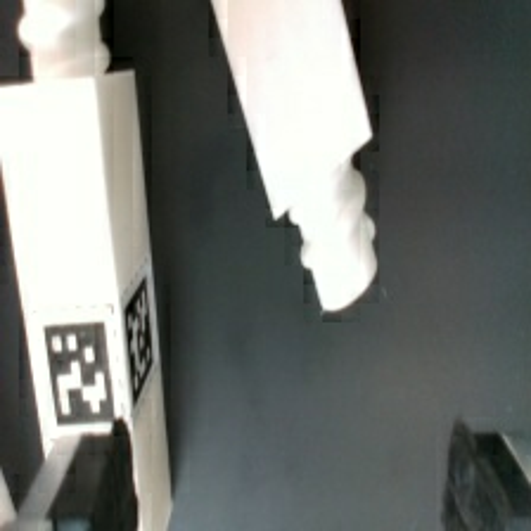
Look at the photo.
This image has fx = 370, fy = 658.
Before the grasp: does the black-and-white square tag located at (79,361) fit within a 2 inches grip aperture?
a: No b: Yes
b
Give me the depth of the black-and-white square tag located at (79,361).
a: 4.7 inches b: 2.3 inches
a
